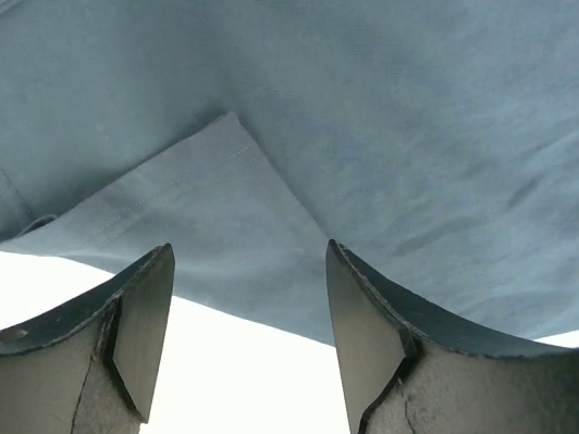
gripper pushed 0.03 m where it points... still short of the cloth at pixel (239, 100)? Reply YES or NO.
YES
